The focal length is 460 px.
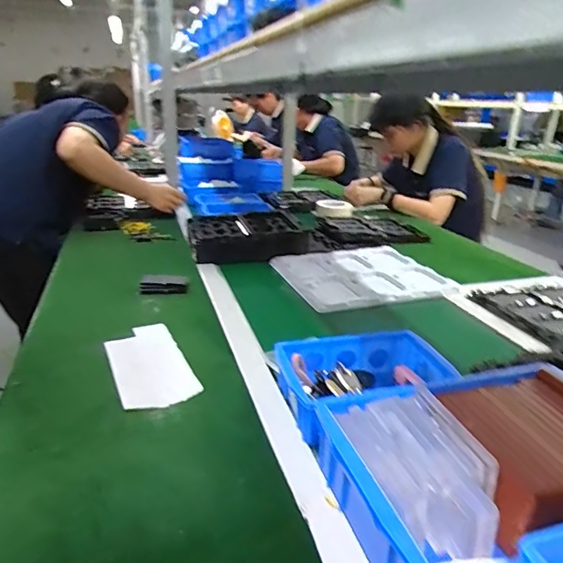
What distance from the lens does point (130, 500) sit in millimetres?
446

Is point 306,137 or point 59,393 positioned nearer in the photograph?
point 59,393

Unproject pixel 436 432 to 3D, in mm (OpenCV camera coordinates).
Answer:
(140, 136, 417)

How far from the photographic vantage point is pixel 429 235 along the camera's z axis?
132.8 cm

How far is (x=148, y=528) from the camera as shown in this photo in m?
0.419

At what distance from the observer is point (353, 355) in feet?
2.076

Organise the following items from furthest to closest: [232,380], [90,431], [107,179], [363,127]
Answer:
[363,127] > [107,179] > [232,380] > [90,431]

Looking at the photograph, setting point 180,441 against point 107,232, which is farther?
point 107,232

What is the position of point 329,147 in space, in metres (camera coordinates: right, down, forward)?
(0.266, -0.736, 2.540)

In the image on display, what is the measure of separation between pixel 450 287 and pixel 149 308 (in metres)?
0.596

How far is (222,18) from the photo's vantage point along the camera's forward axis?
3.720ft

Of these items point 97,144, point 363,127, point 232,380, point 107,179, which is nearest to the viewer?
point 232,380

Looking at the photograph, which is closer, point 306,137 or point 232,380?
point 232,380

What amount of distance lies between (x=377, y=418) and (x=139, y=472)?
25.1 centimetres

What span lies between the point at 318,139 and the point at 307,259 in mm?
1577

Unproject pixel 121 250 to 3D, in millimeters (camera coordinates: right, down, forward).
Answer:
(-473, -92, 1361)

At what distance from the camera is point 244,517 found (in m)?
0.423

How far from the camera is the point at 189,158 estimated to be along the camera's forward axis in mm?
2035

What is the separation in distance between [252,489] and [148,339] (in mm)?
344

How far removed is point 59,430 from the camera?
511 millimetres

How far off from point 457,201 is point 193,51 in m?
1.081

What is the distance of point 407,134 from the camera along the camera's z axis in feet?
5.289

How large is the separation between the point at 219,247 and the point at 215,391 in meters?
0.542
